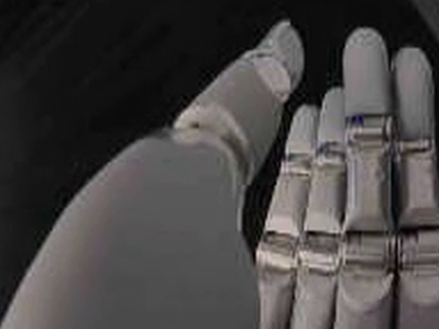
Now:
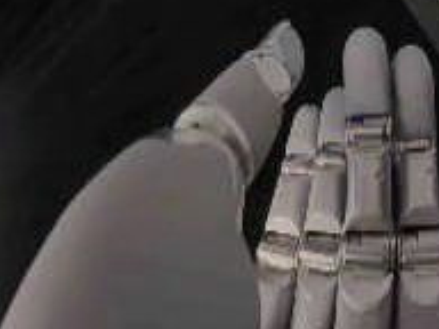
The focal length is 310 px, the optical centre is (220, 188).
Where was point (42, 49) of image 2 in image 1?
[39, 35]
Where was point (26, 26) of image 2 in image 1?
[23, 12]
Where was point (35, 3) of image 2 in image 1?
out of view
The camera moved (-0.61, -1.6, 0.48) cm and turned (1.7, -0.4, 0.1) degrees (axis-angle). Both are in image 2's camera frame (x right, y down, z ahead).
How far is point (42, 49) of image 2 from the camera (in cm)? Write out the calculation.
Same point in image 1: (39, 35)
Lens distortion: too large to triangulate
Estimated depth: about 154.5 cm
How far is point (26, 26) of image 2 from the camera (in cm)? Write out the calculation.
Same point in image 1: (23, 12)
Lens distortion: too large to triangulate
Estimated depth: about 167.2 cm
